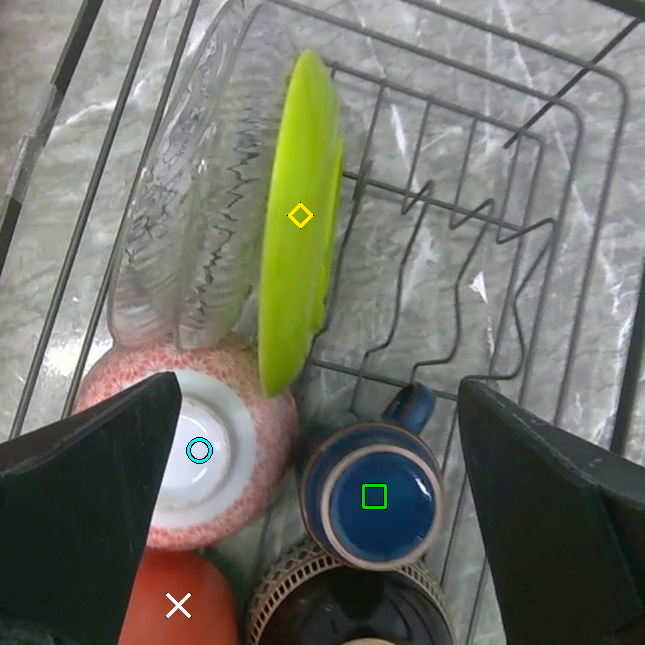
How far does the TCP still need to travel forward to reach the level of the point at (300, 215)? 6 cm from the fingertips.
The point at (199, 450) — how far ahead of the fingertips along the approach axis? Approx. 2 cm.
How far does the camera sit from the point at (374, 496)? The depth is 21 cm.
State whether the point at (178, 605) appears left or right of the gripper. That's left.
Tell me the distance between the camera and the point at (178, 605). The depth is 22 cm.
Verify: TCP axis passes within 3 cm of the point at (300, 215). Yes.
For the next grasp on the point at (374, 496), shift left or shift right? It's right for the point at (374, 496).
